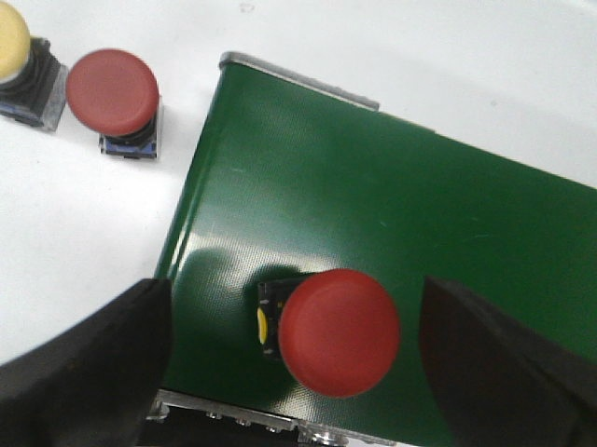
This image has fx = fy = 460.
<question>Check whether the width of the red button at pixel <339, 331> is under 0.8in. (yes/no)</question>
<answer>No</answer>
